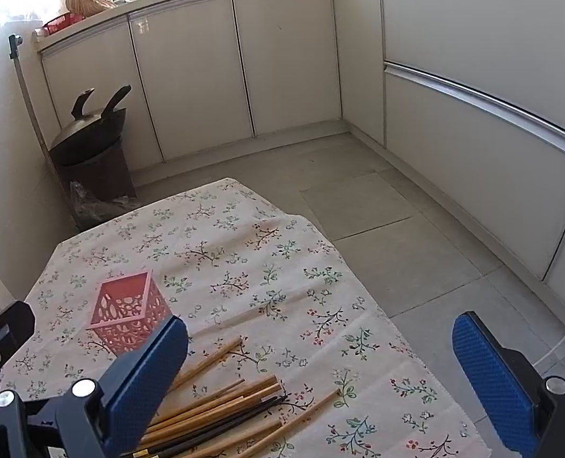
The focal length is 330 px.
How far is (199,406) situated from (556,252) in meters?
0.671

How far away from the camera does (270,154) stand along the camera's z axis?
1420 mm

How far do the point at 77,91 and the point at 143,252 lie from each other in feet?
3.158

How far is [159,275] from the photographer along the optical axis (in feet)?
1.605

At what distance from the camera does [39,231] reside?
846 mm

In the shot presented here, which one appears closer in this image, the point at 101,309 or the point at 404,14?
the point at 101,309

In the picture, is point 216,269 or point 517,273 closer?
point 216,269

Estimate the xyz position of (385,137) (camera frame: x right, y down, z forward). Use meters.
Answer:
(0.360, -0.328, 1.093)

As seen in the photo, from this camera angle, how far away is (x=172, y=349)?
0.325 ft

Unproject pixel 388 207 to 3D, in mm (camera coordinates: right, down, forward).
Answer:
(328, -66, 982)

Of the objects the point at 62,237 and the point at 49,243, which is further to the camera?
the point at 62,237

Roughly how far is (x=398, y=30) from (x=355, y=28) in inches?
11.23

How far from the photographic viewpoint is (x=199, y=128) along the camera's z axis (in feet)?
4.252

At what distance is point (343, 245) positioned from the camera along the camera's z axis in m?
0.887

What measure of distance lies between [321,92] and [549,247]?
1106 millimetres

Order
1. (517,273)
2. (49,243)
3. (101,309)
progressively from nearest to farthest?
(101,309)
(517,273)
(49,243)

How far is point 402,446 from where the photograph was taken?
24.4 cm

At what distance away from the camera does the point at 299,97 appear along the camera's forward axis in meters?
1.324

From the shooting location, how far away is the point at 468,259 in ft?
2.464

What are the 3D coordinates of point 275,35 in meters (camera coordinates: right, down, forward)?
(-0.049, -0.762, 1.138)

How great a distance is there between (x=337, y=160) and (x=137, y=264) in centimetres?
96.0

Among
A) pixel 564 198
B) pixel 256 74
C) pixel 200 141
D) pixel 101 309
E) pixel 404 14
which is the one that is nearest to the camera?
pixel 101 309

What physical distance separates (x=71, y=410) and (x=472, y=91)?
80.3cm
